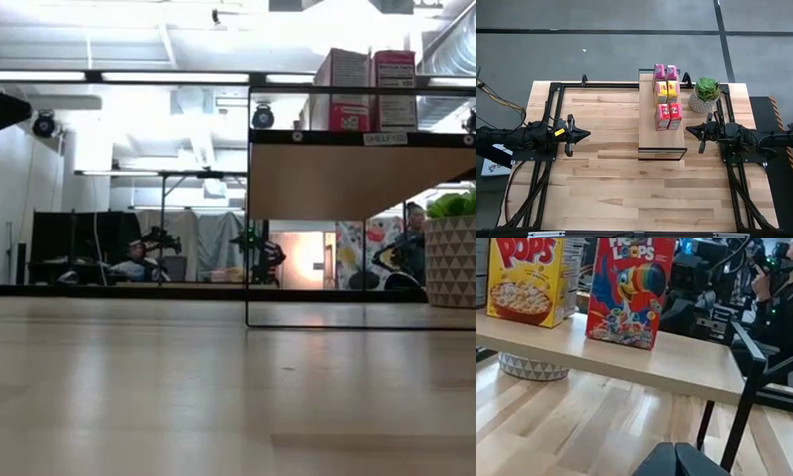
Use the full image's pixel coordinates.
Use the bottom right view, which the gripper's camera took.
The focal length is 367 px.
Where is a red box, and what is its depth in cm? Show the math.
Pixel: (632, 278)
Edge pixels: (593, 273), (666, 288)
Span in pixels = sqrt((666 - 593)^2 + (288 - 273)^2) = 75 px
Physical span ≈ 7.5 cm
Distance = focal length * physical span / span in pixels = 367 * 7.5 / 75 = 36.7 cm
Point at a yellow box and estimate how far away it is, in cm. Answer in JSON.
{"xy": [535, 256], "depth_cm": 36.7}
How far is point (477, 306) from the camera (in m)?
0.41
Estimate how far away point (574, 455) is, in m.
0.45
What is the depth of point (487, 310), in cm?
38.9
